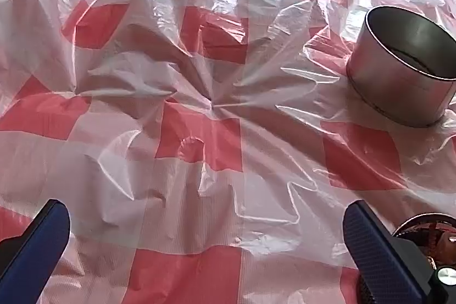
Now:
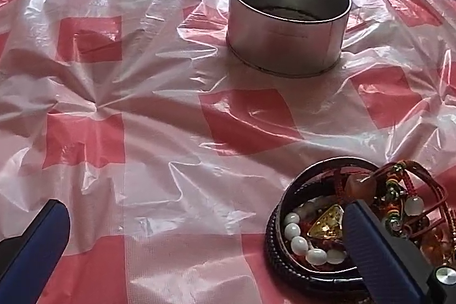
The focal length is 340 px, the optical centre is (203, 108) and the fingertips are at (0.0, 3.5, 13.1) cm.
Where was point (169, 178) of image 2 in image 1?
[287, 199]
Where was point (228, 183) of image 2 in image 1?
[339, 215]
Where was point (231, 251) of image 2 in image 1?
[332, 281]
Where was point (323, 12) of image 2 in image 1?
[438, 67]
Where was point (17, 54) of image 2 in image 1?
[136, 30]
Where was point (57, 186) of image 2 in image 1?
[171, 179]
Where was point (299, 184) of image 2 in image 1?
[400, 230]
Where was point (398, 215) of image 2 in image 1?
out of view
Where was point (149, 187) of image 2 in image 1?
[268, 203]
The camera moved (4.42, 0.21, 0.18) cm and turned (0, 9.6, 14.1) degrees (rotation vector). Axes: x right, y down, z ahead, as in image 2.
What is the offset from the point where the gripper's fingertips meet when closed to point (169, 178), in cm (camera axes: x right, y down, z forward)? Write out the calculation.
In image 1: (287, 199)
Lens distortion: small
Corrected for the turn = (287, 199) rotated by (0, -9.6, -14.1) degrees = (248, 181)
Shift in x = 248 − 169 = 79 px
Pixels from centre = 248 − 203 = 45 px
Depth = (focal length × move right − pixels from centre × move ahead) / shift = (340 × 4.42 − 45 × 0.18) / 79 = (1502.8 − 8.1) / 79 = 1494.7 / 79 = 18.9 cm
Right of the camera = (x − centre x) × depth / focal length = (169 − 203) × 18.9 / 340 = -1.9 cm
Down from the camera = (y − centre y) × depth / focal length = (178 − 108) × 18.9 / 340 = 3.9 cm
Offset = (right, down, depth) − fingertips = (-1.9, 3.9, 18.9) − (0.0, 3.5, 13.1) = (-1.9, 0.4, 5.8) cm
Between the fingers? no
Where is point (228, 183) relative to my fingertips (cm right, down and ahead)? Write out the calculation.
In image 1: (339, 215)
Lens distortion: too large to triangulate
Estimated depth ≈ 18.6 cm
Right of the camera = (x − centre x) × depth / focal length = (228 − 203) × 18.6 / 340 = 1.4 cm
Down from the camera = (y − centre y) × depth / focal length = (183 − 108) × 18.6 / 340 = 4.1 cm
Offset = (right, down, depth) − fingertips = (1.4, 4.1, 18.6) − (0.0, 3.5, 13.1) = (1.4, 0.6, 5.5) cm
Between the fingers? no
